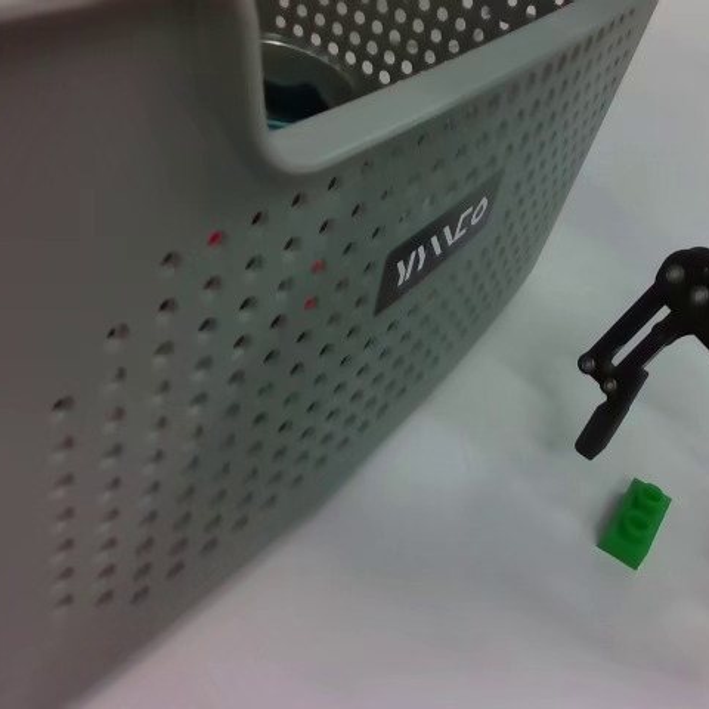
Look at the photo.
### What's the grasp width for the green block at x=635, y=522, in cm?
1.5 centimetres

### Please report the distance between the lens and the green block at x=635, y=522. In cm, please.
30.9 centimetres

